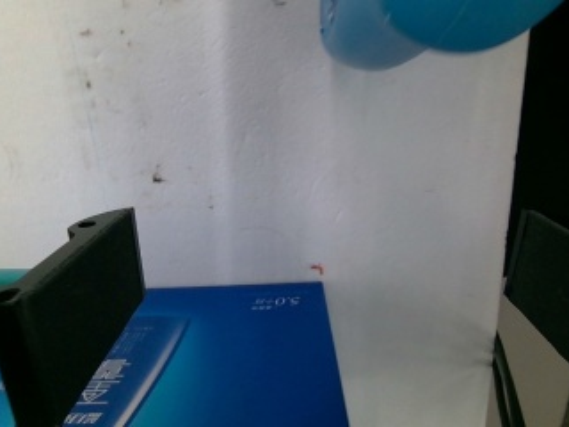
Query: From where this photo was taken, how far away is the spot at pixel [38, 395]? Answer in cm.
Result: Roughly 6.4 cm
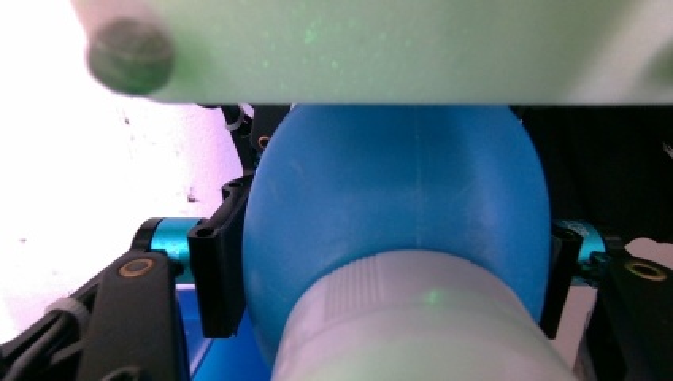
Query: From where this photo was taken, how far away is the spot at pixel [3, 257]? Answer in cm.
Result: Roughly 30.0 cm
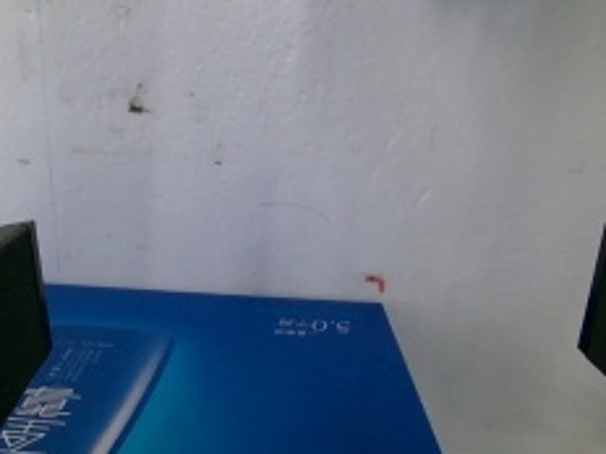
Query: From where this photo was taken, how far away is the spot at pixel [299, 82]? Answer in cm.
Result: Roughly 24.5 cm
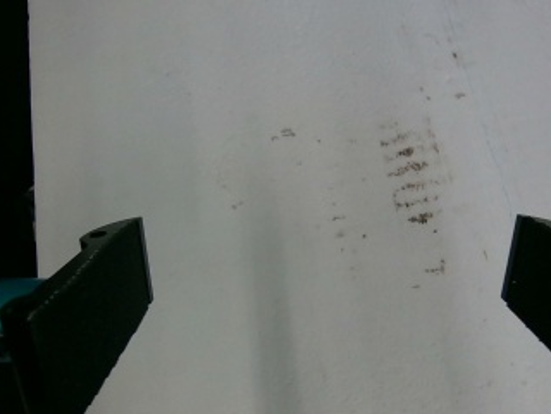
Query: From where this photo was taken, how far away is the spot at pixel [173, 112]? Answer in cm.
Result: Roughly 25.0 cm
